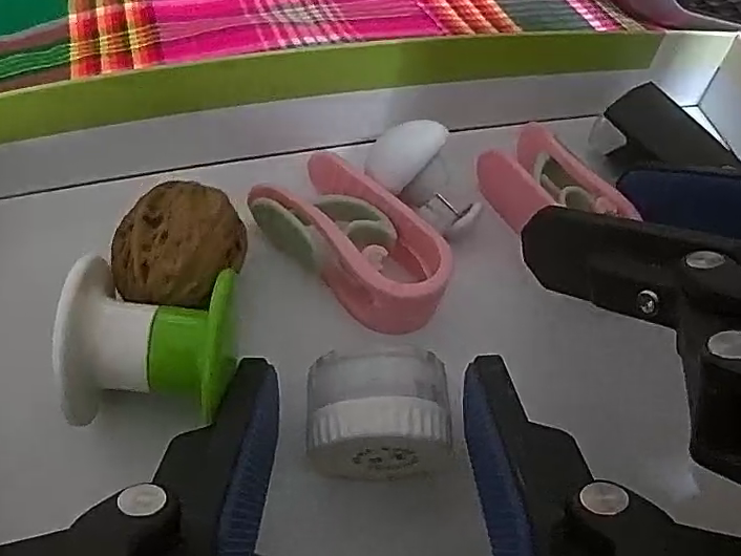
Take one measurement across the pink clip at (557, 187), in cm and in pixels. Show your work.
Actual size ≈ 2.5 cm
Endpoints: (517, 232), (581, 162)
Size in the image = sqrt((581 - 517)^2 + (232 - 162)^2) = 95 px
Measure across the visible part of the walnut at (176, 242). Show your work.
Actual size ≈ 2.7 cm
Endpoints: (114, 235), (245, 251)
Size in the image = sqrt((245 - 114)^2 + (251 - 235)^2) = 132 px
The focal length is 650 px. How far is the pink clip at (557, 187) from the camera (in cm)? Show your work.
Depth = focal length * actual size / size in the image = 650 * 2.5 / 95 = 17.1 cm
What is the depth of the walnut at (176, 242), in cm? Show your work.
Depth = focal length * actual size / size in the image = 650 * 2.7 / 132 = 13.3 cm
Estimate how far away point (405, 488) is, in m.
0.123
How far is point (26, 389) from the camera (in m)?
0.123
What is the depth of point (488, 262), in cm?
16.1
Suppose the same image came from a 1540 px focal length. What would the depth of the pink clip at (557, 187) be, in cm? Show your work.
Depth = focal length * actual size / size in the image = 1540 * 2.5 / 95 = 40.5 cm
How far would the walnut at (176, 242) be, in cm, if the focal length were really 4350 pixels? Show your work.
Depth = focal length * actual size / size in the image = 4350 * 2.7 / 132 = 89.0 cm
